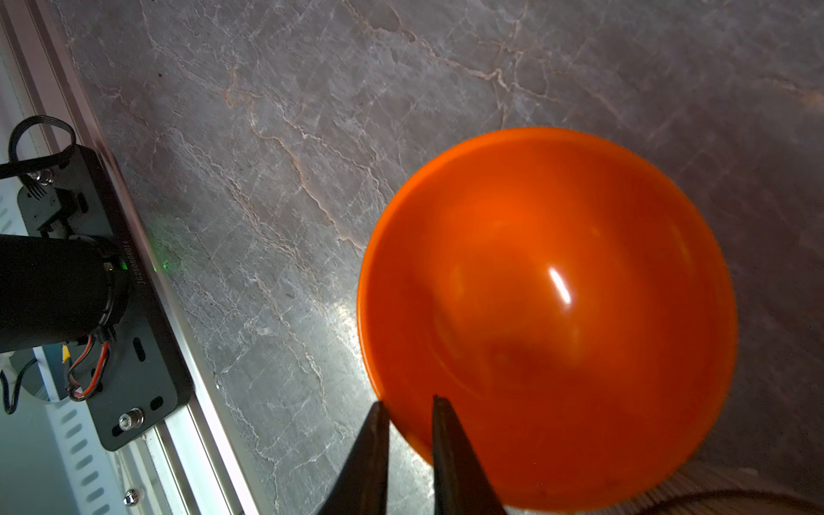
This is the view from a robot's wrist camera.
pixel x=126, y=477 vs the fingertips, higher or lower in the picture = lower
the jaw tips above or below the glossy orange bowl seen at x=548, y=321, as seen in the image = below
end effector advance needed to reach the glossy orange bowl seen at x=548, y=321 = 39 mm
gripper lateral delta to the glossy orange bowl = right by 61 mm
